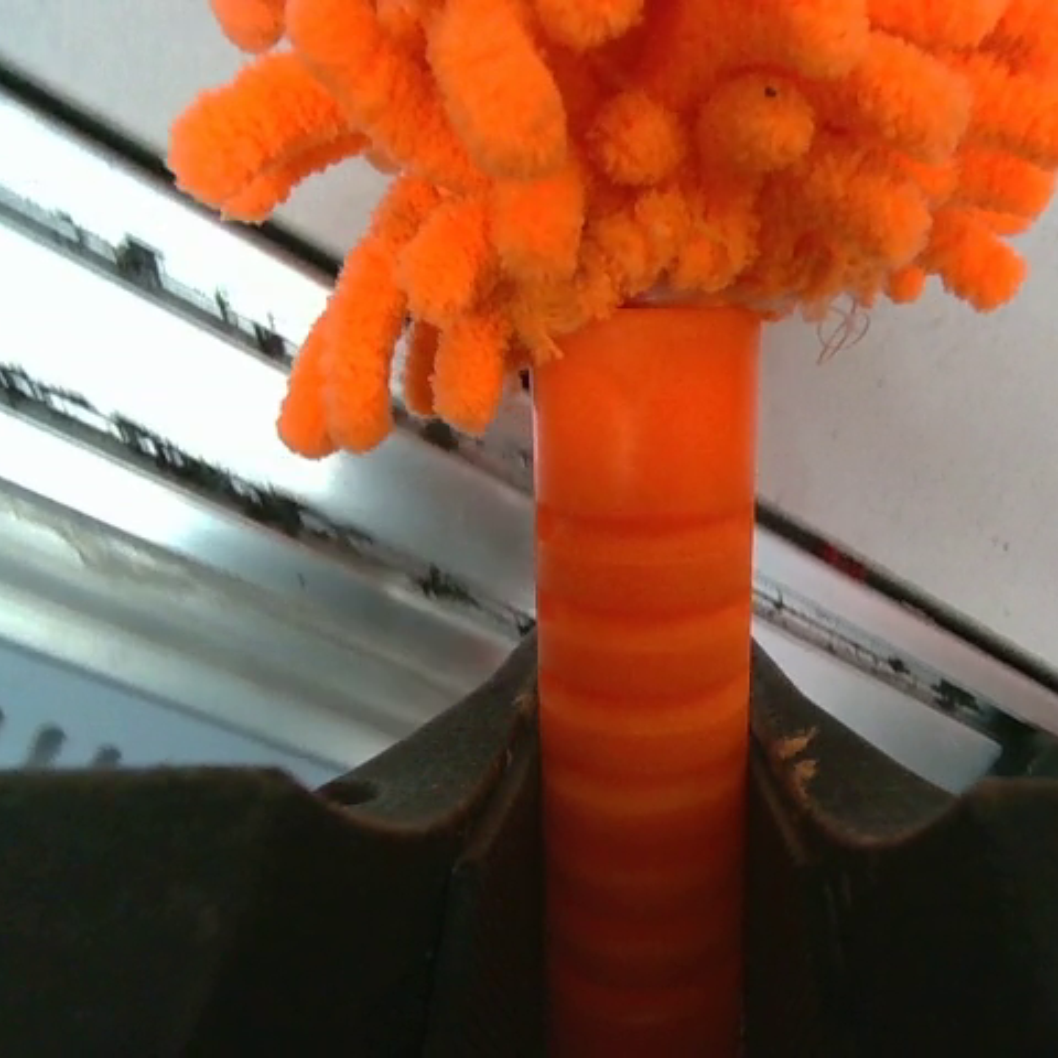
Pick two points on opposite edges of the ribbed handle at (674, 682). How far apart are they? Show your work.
Physical size: about 2.3 cm
Endpoints: (541, 682), (748, 682)
Size in the image = 748 - 541 = 207 px
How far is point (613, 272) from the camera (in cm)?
7.7
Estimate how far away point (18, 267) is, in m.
0.149
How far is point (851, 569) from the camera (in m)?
0.209
